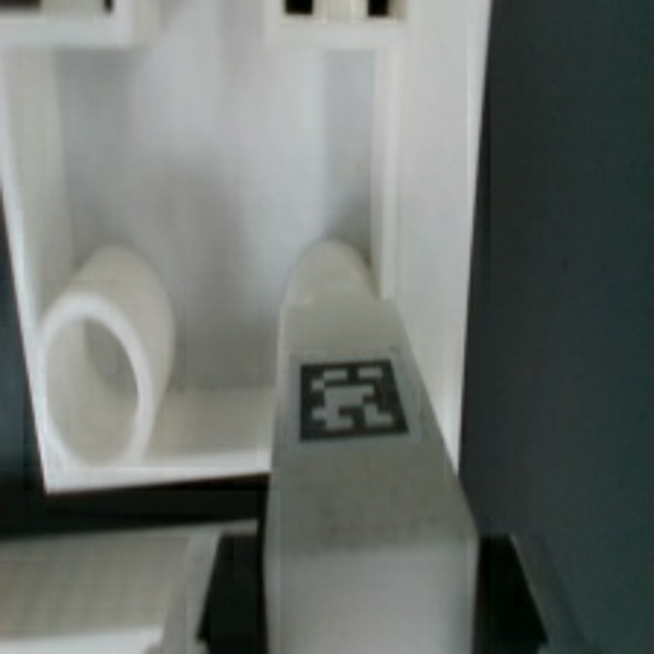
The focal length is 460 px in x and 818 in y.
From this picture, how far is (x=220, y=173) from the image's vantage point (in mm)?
145

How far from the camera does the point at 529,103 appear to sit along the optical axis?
148 millimetres

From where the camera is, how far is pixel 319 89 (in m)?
0.141

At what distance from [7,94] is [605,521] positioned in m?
0.216

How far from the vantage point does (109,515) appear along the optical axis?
16.8 centimetres

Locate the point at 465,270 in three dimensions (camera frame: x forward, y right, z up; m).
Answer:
(0.127, 0.037, 0.008)

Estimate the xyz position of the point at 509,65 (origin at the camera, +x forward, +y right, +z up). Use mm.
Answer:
(146, 56, 45)

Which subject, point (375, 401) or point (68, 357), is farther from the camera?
point (68, 357)

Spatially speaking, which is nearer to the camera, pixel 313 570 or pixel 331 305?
pixel 313 570

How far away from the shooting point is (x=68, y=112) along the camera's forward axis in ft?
0.454

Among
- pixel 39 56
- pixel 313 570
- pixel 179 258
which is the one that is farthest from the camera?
pixel 179 258

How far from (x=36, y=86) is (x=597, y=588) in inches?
8.81

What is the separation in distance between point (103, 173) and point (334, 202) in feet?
0.234

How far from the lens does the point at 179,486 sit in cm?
16.8

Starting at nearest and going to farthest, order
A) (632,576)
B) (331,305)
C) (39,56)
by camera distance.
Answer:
1. (331,305)
2. (39,56)
3. (632,576)

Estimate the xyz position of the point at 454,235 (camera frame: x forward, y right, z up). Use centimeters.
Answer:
(12.5, 3.3, 1.3)

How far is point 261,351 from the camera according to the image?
0.158 m

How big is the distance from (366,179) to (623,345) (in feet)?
0.335

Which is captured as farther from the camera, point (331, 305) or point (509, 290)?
point (509, 290)

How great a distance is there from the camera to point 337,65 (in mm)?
140

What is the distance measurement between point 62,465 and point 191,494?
46 mm

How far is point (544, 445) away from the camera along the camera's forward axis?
0.573 feet

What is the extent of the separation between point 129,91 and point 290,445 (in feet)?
0.313
